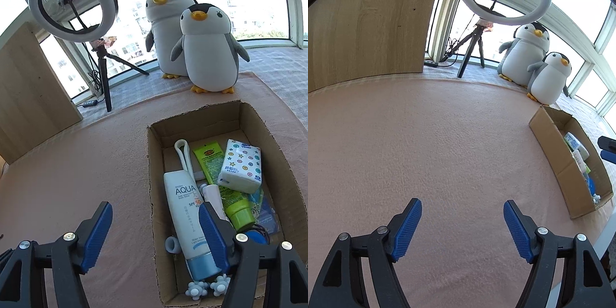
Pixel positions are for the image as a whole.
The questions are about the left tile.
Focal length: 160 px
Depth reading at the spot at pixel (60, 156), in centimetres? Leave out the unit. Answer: 43.4
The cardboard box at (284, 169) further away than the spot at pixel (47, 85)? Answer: No
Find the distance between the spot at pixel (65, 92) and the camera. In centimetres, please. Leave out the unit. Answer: 43.9
